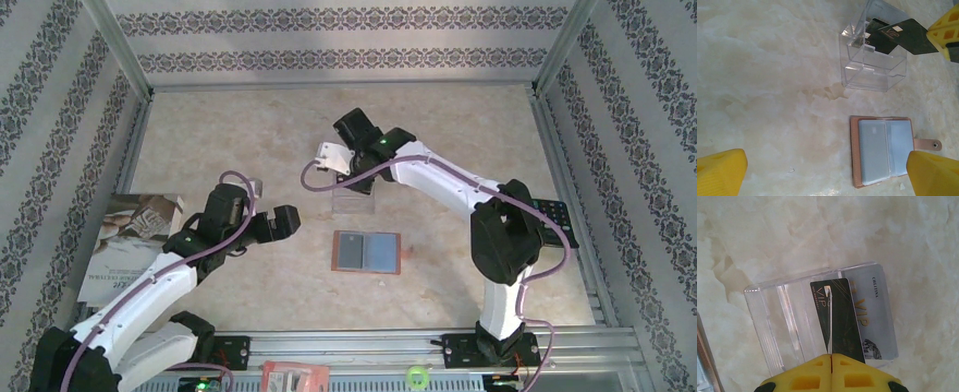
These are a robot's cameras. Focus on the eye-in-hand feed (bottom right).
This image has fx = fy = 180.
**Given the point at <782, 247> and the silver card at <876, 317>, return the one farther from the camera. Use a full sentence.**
Checking the point at <782, 247> against the silver card at <876, 317>, the farther from the camera turns out to be the point at <782, 247>.

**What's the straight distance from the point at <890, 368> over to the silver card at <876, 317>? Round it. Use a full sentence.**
The distance of the point at <890, 368> from the silver card at <876, 317> is about 13 cm.

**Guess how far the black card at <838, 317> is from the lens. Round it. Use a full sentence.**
The picture puts the black card at <838, 317> at a depth of 16 cm.

